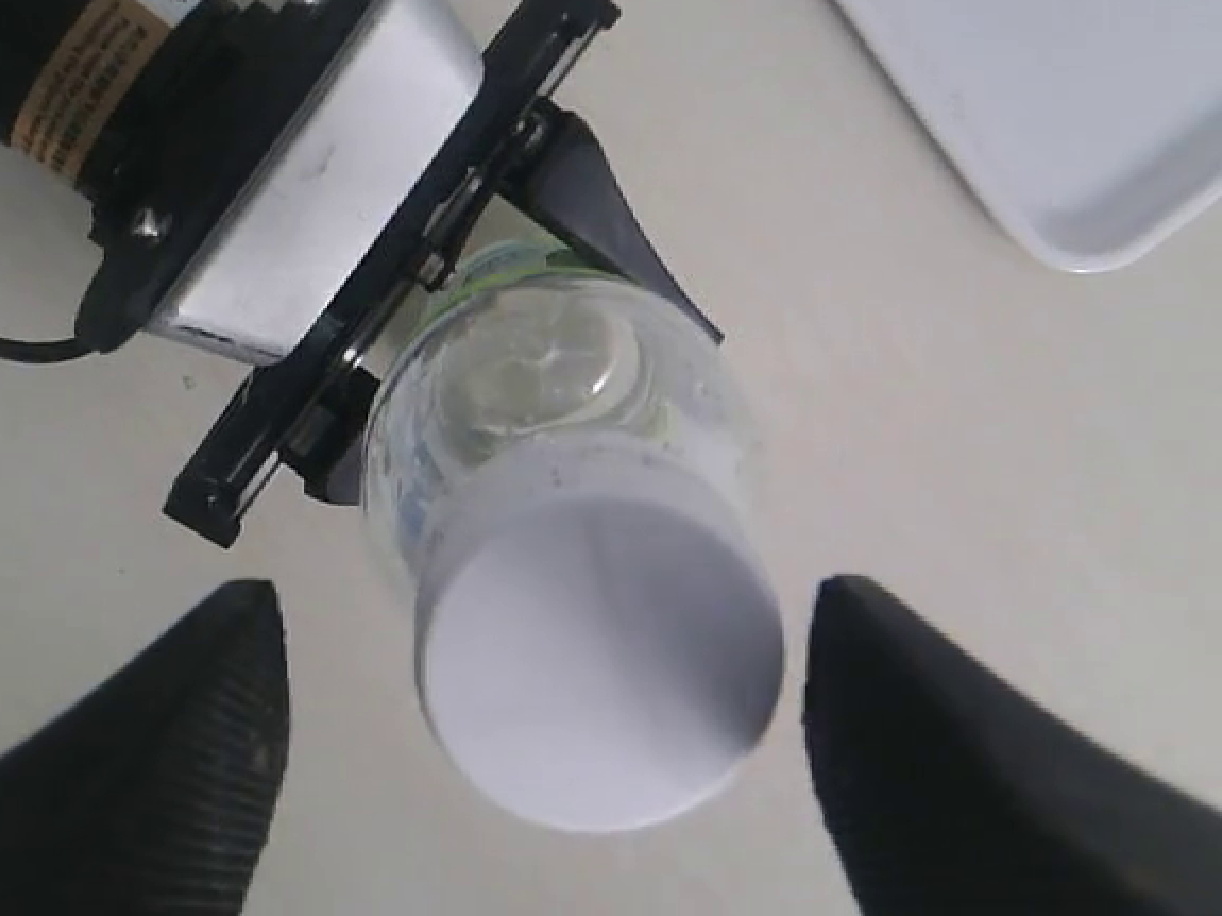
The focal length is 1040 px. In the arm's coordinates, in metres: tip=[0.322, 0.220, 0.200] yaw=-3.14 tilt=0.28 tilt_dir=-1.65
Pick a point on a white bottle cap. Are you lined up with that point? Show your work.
White bottle cap: pixel (600, 630)
Where the gripper would land: (552, 657)
Error right in the picture ≈ 0.004 m
Error up in the picture ≈ 0.007 m
Picture right, in the arm's axes = (cos(yaw), sin(yaw)) = (cos(-3.14), sin(-3.14)) = (-1.000, -0.002)
Picture up, in the arm's axes = (-sin(yaw), cos(yaw)) = (0.002, -1.000)
Move = error right · picture right + error up · picture up = 0.004 · (-1.000, -0.002) + 0.007 · (0.002, -1.000) = (-0.004, -0.007) m
Target = tip + move = (0.322, 0.220) + (-0.004, -0.007) = (0.318, 0.213) m
Distance to move = √((-0.004)² + (-0.007)²) = 0.008 m
Lined up (within 0.02 m)? 0.008 < 0.02, so yes
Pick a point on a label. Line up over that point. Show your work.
Label: pixel (128, 22)
Where the gripper would land: (552, 657)
Error right in the picture ≈ -0.088 m
Error up in the picture ≈ 0.097 m
Picture right, in the arm's axes = (cos(yaw), sin(yaw)) = (cos(-3.14), sin(-3.14)) = (-1.000, -0.002)
Picture up, in the arm's axes = (-sin(yaw), cos(yaw)) = (0.002, -1.000)
Move = error right · picture right + error up · picture up = -0.088 · (-1.000, -0.002) + 0.097 · (0.002, -1.000) = (0.088, -0.097) m
Target = tip + move = (0.322, 0.220) + (0.088, -0.097) = (0.410, 0.123) m
Distance to move = √(0.088² + (-0.097)²) = 0.131 m
Lined up before moving (within 0.02 m)? 0.131 ≥ 0.02, so no
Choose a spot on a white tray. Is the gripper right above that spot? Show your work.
White tray: pixel (1044, 28)
Where the gripper would land: (552, 657)
Error right in the picture ≈ 0.175 m
Error up in the picture ≈ 0.131 m
Picture right, in the arm's axes = (cos(yaw), sin(yaw)) = (cos(-3.14), sin(-3.14)) = (-1.000, -0.002)
Picture up, in the arm's axes = (-sin(yaw), cos(yaw)) = (0.002, -1.000)
Move = error right · picture right + error up · picture up = 0.175 · (-1.000, -0.002) + 0.131 · (0.002, -1.000) = (-0.175, -0.131) m
Target = tip + move = (0.322, 0.220) + (-0.175, -0.131) = (0.147, 0.089) m
Distance to move = √((-0.175)² + (-0.131)²) = 0.219 m
Lined up (within 0.02 m)? 0.219 ≥ 0.02, so no
